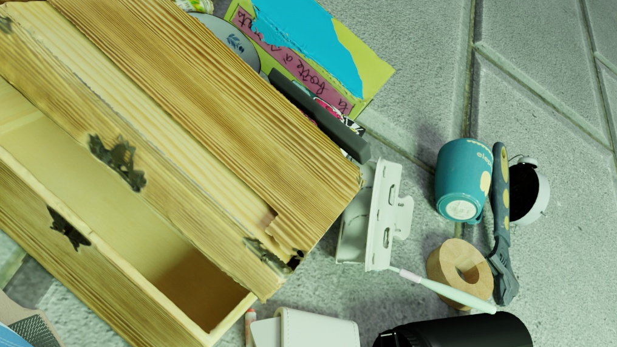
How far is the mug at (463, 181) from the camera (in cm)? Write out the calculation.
Edge pixels: (467, 138), (458, 221)
Actual span across the line of sight ~ 12.4 cm
Span in the image = sqrt((467 - 458)**2 + (221 - 138)**2) = 83 px
Focal length ~ 560 px
Distance from the camera = focal length * actual span / span in the image = 560 * 12.4 / 83 = 83.7 cm
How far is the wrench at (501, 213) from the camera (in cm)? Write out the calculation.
Edge pixels: (493, 145), (506, 306)
Actual span across the line of sight ~ 24.1 cm
Span in the image = sqrt((506 - 493)**2 + (306 - 145)**2) = 162 px
Distance from the camera = focal length * actual span / span in the image = 560 * 24.1 / 162 = 83.3 cm
